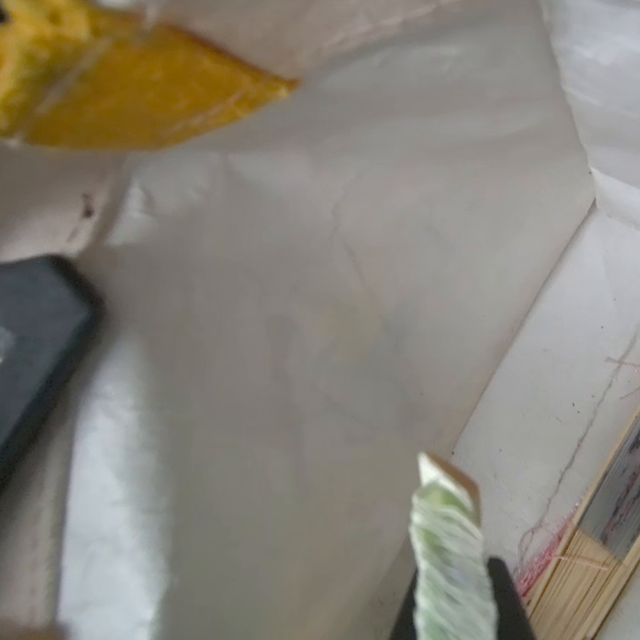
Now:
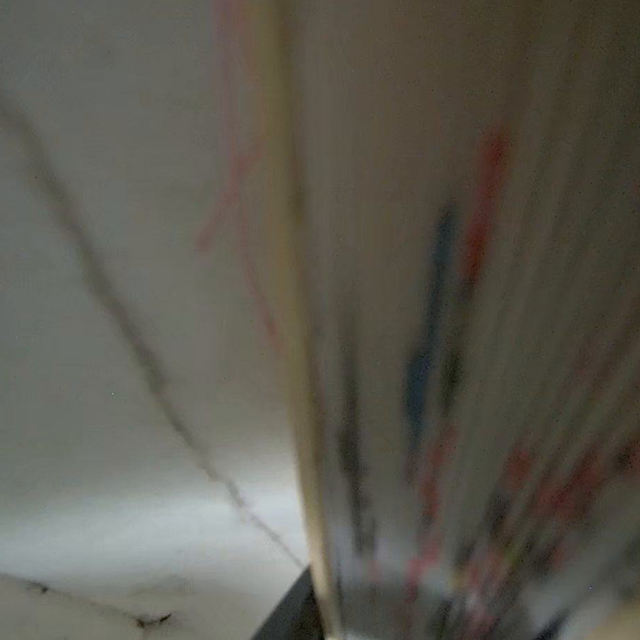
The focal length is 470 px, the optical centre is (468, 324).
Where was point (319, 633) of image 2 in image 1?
on the gripper
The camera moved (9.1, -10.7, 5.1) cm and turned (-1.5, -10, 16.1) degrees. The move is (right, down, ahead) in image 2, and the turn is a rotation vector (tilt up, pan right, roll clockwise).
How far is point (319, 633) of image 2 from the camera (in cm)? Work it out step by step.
Match in image 1: it moves with the camera, so can't triangulate
Depth by eye ≈ 8.6 cm
